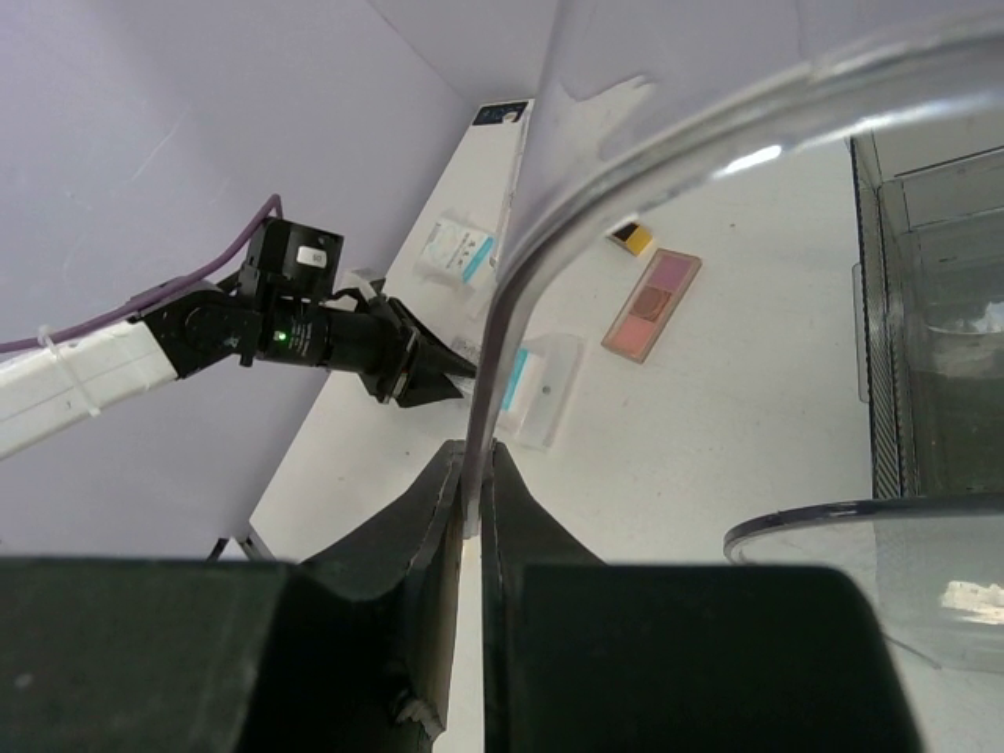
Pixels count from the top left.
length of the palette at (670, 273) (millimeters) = 104
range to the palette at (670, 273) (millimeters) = 545
